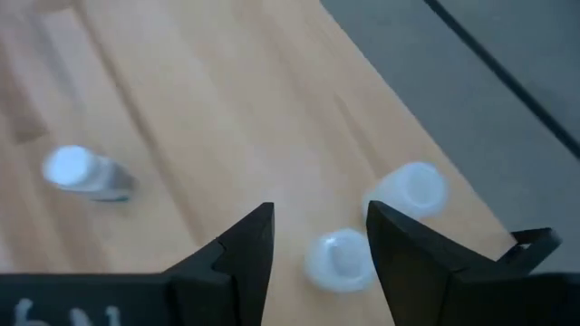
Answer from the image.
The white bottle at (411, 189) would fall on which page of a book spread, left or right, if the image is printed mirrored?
Left.
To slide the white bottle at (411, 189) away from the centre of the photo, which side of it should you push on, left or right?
Left.
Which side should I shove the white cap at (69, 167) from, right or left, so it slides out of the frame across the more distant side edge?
Left.
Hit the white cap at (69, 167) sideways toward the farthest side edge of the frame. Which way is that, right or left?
Right.
